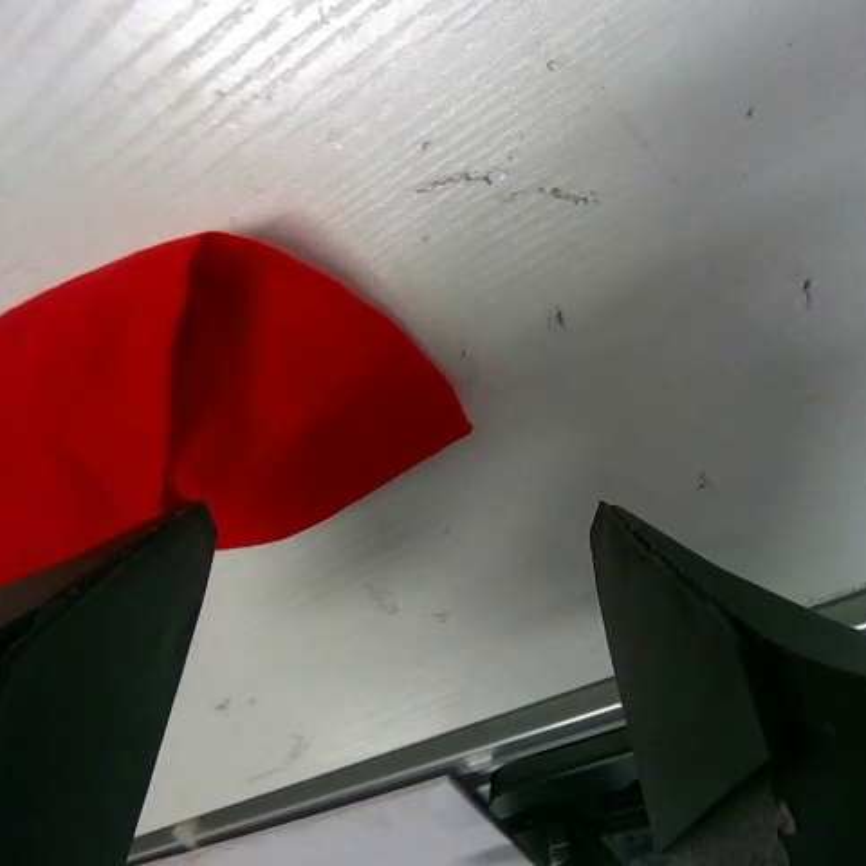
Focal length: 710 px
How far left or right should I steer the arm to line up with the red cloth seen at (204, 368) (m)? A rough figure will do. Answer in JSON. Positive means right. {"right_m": -0.04}
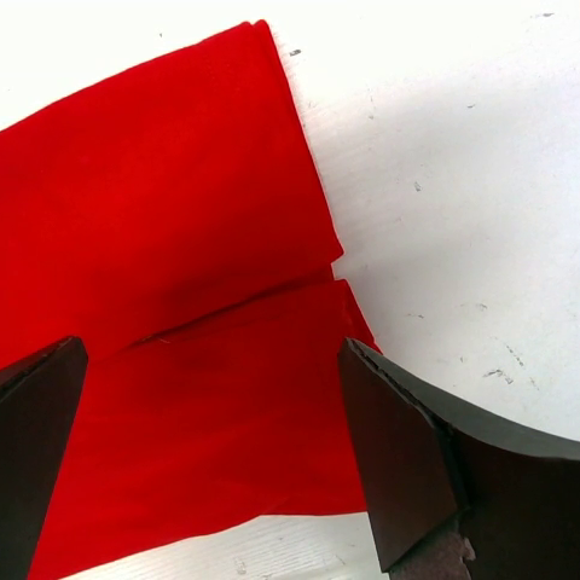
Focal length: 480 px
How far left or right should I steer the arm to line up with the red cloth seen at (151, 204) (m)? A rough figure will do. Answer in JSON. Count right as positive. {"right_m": -0.03}
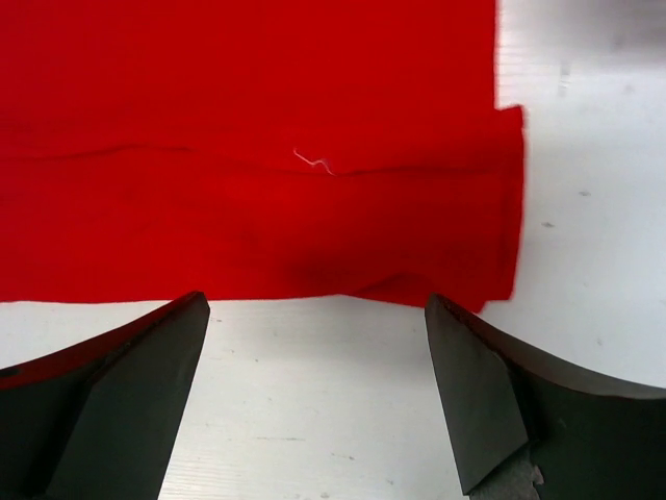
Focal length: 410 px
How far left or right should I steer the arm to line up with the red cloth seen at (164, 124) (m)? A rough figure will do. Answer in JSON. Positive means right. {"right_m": -0.09}
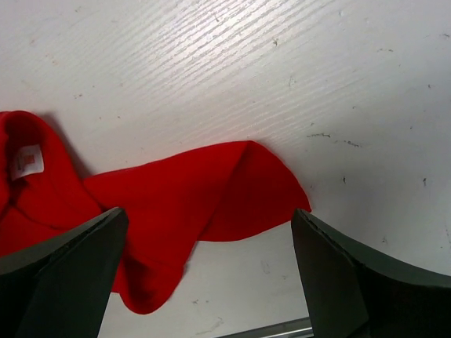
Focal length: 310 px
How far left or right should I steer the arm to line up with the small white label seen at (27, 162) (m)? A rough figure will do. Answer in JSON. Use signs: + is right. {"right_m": -0.16}
